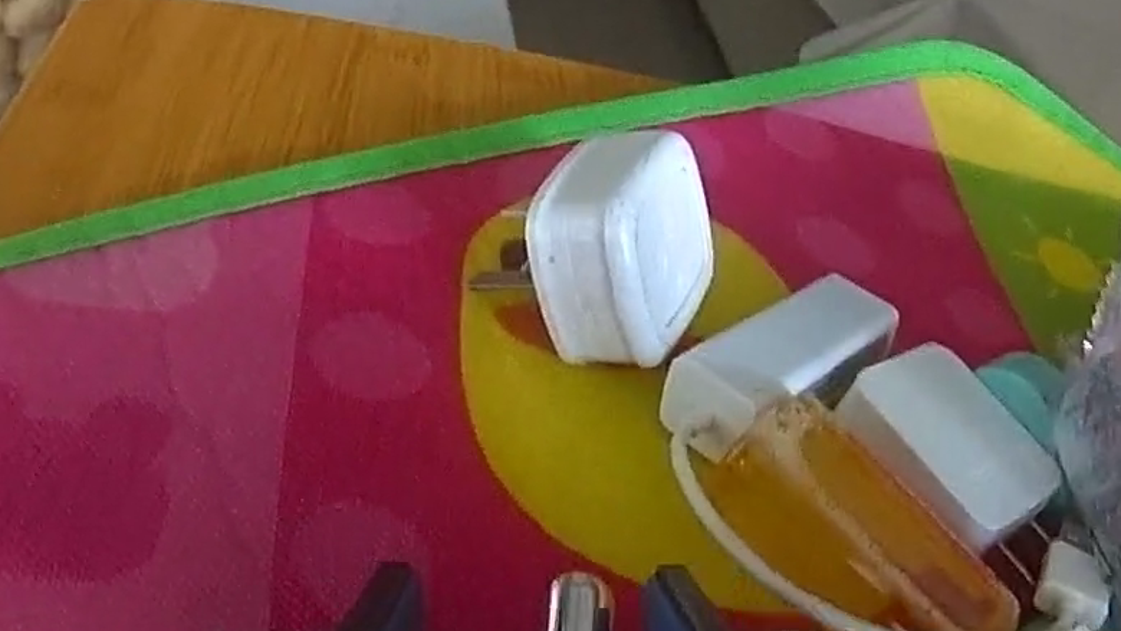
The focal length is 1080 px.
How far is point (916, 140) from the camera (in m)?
0.33
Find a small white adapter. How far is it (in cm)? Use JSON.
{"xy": [614, 229], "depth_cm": 19.8}
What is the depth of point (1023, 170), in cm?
33.8
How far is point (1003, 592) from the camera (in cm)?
17.1
